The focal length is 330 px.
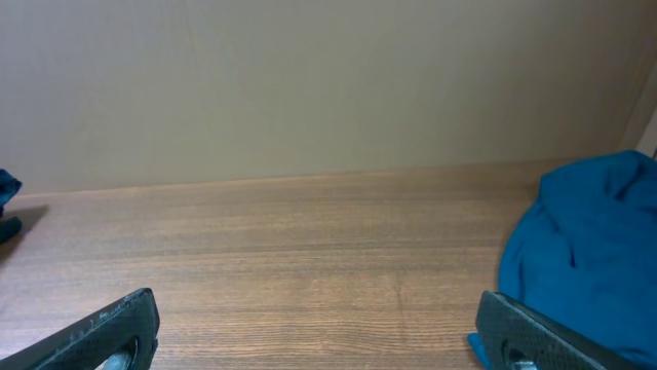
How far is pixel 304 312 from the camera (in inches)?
13.14

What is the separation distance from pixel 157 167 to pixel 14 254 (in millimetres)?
244

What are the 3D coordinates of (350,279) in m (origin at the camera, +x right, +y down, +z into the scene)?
(0.029, 0.106, 0.373)

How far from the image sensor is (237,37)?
522 mm

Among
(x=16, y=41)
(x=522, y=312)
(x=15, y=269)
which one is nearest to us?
(x=522, y=312)

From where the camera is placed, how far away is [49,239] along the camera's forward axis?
50.1cm

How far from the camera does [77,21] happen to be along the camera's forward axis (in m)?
0.511

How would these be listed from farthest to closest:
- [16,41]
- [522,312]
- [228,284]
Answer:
[16,41]
[228,284]
[522,312]

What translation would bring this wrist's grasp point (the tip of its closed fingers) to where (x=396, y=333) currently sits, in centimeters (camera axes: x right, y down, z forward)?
(6.6, 10.2, 20.9)

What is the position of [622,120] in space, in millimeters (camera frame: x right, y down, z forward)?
(526, -112, 582)

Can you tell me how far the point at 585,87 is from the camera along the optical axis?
0.554 m

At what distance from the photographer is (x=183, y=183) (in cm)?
65.0

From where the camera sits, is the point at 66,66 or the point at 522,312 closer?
the point at 522,312

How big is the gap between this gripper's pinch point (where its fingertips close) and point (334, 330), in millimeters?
240

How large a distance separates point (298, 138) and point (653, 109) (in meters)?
0.617

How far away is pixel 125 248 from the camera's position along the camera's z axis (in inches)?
18.25

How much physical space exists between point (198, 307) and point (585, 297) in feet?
1.199

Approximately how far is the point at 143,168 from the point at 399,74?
503mm

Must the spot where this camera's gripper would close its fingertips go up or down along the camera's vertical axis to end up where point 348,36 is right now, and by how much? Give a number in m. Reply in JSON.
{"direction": "up", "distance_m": 0.266}

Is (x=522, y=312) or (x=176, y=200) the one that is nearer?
(x=522, y=312)

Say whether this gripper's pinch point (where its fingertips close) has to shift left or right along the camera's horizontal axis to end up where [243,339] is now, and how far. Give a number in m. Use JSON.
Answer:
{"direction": "left", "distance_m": 0.076}

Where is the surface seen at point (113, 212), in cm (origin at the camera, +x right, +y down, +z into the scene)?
(-36.3, 4.8, 56.7)

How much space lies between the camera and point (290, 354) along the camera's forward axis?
293 mm

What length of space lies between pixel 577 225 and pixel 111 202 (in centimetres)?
70.7

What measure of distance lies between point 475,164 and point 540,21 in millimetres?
247

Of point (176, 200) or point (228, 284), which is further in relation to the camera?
point (176, 200)

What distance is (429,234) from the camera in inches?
17.13
